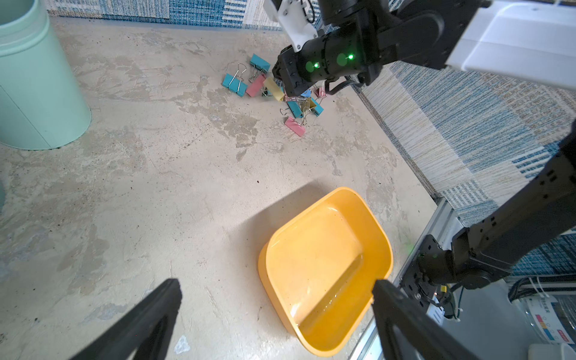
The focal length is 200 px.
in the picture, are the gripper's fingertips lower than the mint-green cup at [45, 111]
yes
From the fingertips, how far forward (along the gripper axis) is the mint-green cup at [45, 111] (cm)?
17.3 centimeters
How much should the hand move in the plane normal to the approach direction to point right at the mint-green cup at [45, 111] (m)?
left 0.266 meters; up 0.044 meters
